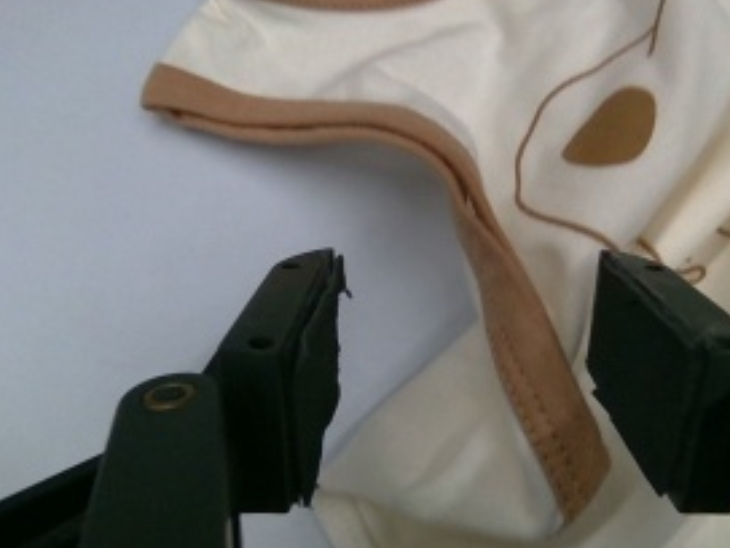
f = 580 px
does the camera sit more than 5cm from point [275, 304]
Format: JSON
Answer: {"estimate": true}
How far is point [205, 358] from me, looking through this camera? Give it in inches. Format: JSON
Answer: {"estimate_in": 5.3}
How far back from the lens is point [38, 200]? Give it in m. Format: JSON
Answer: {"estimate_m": 0.155}
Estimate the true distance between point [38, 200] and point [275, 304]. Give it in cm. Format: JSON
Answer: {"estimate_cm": 9.9}
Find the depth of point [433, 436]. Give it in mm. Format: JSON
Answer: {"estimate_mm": 104}
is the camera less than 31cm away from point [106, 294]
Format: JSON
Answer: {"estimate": true}
